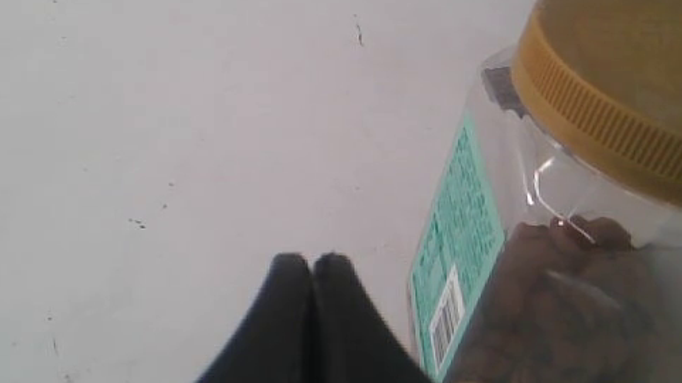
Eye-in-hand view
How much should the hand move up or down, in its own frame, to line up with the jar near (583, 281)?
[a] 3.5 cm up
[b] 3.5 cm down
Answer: b
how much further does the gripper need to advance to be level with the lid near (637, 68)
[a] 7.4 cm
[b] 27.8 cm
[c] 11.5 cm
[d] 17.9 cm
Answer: a
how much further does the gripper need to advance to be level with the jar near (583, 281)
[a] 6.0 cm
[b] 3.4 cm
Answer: a
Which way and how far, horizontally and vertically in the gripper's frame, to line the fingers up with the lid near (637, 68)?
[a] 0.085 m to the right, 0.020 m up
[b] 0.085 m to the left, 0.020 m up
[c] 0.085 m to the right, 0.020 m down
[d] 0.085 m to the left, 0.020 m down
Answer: a
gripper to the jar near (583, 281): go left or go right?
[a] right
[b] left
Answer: a
